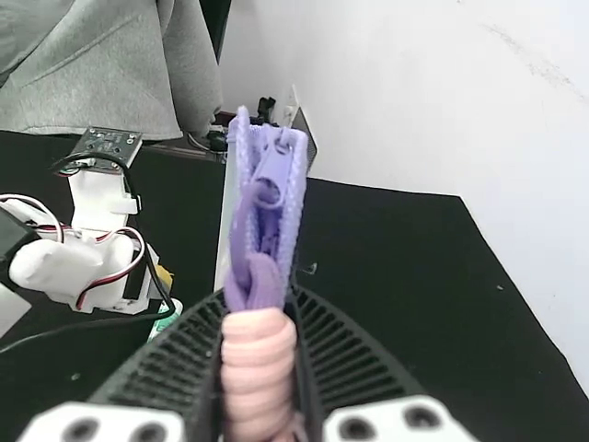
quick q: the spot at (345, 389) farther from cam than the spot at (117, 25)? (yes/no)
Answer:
no
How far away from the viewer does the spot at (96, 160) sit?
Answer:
284 mm
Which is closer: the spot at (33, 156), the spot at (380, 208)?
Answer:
the spot at (33, 156)
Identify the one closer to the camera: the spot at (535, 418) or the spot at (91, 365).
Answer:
the spot at (91, 365)
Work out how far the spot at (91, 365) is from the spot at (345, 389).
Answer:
312 mm
